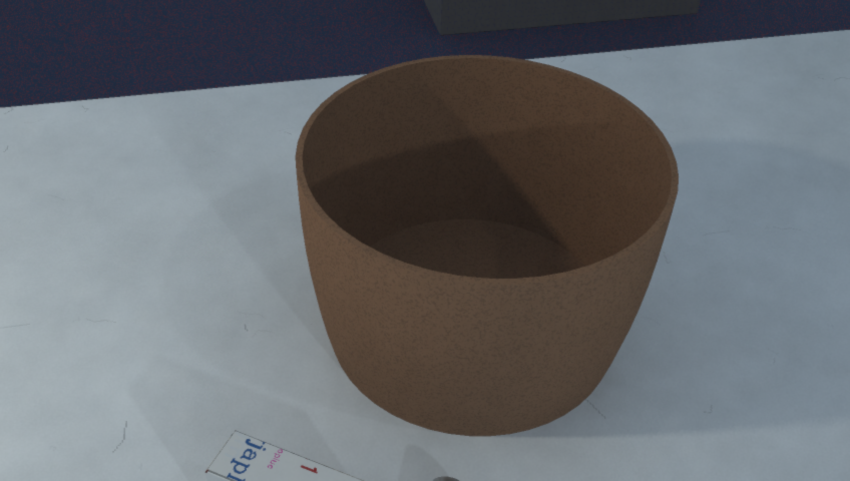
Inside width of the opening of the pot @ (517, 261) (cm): 15.1
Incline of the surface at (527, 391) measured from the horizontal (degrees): 83
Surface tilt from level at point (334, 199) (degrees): 85
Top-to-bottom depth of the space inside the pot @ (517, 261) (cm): 9.3
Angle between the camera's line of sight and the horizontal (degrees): 41
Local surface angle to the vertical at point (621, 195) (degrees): 5
